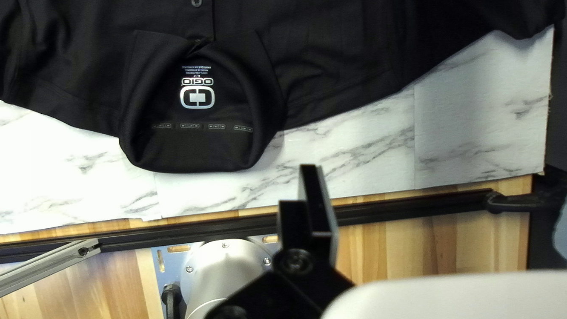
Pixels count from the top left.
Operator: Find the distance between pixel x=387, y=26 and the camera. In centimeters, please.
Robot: 49.0 cm
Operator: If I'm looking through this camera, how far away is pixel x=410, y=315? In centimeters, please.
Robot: 7.0 cm
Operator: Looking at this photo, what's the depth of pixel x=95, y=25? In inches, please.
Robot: 18.1 in
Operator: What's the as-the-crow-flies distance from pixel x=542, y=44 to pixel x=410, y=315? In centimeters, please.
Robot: 53.4 cm
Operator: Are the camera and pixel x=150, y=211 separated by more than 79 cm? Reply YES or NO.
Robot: NO
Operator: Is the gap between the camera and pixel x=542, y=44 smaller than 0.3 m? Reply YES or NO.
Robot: NO
